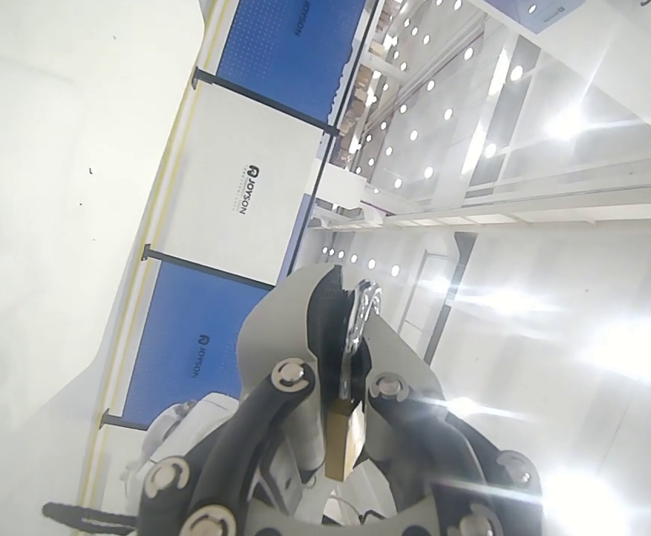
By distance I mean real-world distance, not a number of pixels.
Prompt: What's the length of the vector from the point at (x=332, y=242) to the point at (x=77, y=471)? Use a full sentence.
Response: The vector from the point at (x=332, y=242) to the point at (x=77, y=471) has a length of 18.8 ft.

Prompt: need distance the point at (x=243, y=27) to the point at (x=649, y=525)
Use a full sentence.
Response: The real-world distance between the point at (x=243, y=27) and the point at (x=649, y=525) is approximately 21.9 ft.

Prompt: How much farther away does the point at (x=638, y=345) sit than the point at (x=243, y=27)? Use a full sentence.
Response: Relative to the point at (x=243, y=27), the point at (x=638, y=345) is further back by 2.9 ft.

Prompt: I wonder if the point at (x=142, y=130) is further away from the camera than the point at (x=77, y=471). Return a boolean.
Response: False

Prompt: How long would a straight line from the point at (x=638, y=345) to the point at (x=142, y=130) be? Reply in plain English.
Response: Straight-line distance, the point at (x=638, y=345) to the point at (x=142, y=130): 17.1 ft.

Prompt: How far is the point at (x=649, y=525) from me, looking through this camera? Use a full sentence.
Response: The point at (x=649, y=525) is at a depth of 11.3 ft.

